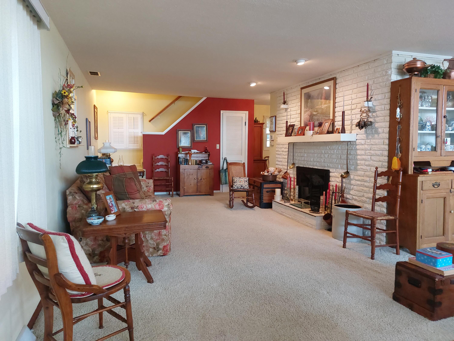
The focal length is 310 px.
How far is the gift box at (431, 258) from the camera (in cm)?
243.3
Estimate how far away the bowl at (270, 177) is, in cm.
640.5
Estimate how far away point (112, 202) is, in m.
3.000
